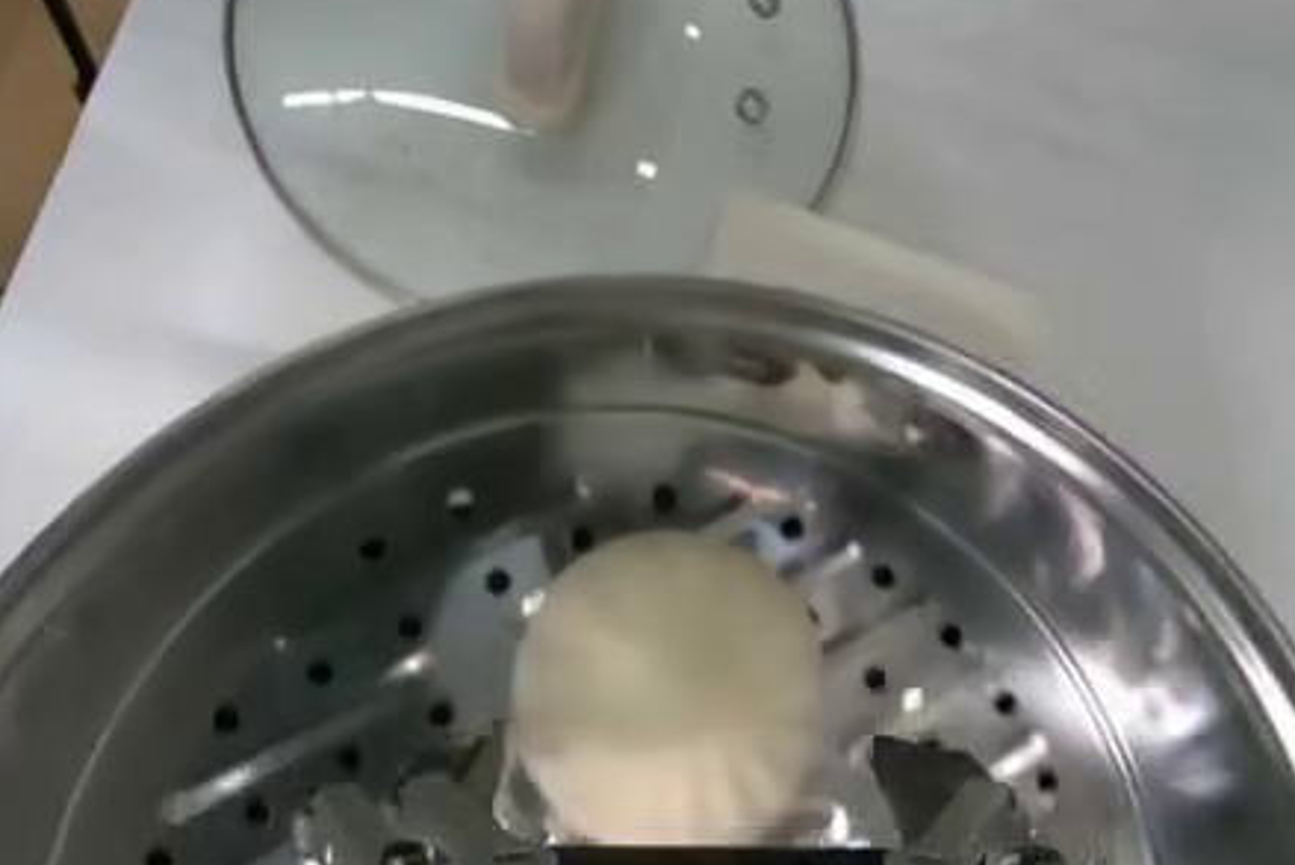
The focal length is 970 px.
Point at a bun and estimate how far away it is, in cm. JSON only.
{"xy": [665, 689], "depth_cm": 20.6}
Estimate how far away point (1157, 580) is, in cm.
19.6
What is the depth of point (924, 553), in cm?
25.6
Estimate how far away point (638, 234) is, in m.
0.42
